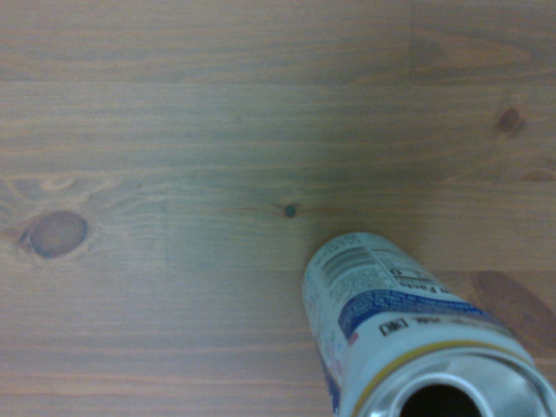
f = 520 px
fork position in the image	Not found.
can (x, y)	(408, 339)
